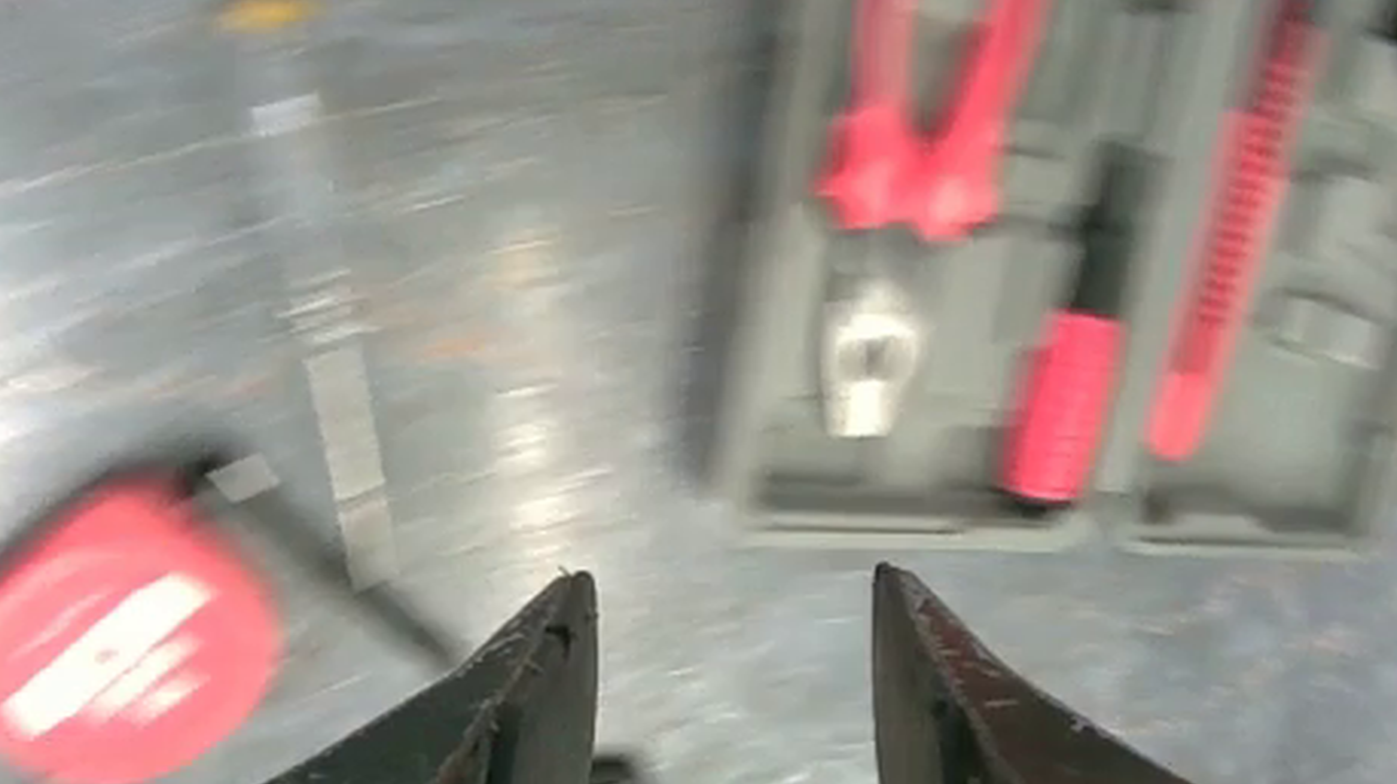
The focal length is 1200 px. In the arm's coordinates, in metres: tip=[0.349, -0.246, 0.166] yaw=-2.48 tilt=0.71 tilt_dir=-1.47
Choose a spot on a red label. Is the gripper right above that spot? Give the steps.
Red label: pixel (123, 648)
Going straight down, the gripper lands at: (466, 372)
Gap right in the image ≈ -0.079 m
Gap up in the image ≈ -0.048 m
Image right, in the arm's axes = (cos(yaw), sin(yaw)) = (cos(-2.48), sin(-2.48)) = (-0.789, -0.614)
Image up, in the arm's axes = (-sin(yaw), cos(yaw)) = (0.614, -0.789)
Move = gap right × image right + gap up × image up = -0.079 × (-0.789, -0.614) + (-0.048) × (0.614, -0.789) = (0.033, 0.086) m
Goal = tip + move = (0.349, -0.246) + (0.033, 0.086) = (0.382, -0.160) m
Distance to move = √(0.033² + 0.086²) = 0.092 m
Lined up (within 0.02 m)? 0.092 ≥ 0.02, so no
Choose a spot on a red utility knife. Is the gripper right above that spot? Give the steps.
Red utility knife: pixel (1255, 166)
Going straight down, the gripper lands at: (466, 372)
Gap right in the image ≈ 0.224 m
Gap up in the image ≈ 0.046 m
Image right, in the arm's axes = (cos(yaw), sin(yaw)) = (cos(-2.48), sin(-2.48)) = (-0.789, -0.614)
Image up, in the arm's axes = (-sin(yaw), cos(yaw)) = (0.614, -0.789)
Move = gap right × image right + gap up × image up = 0.224 × (-0.789, -0.614) + 0.046 × (0.614, -0.789) = (-0.148, -0.174) m
Goal = tip + move = (0.349, -0.246) + (-0.148, -0.174) = (0.201, -0.420) m
Distance to move = √((-0.148)² + (-0.174)²) = 0.228 m
Lined up (within 0.02 m)? 0.228 ≥ 0.02, so no
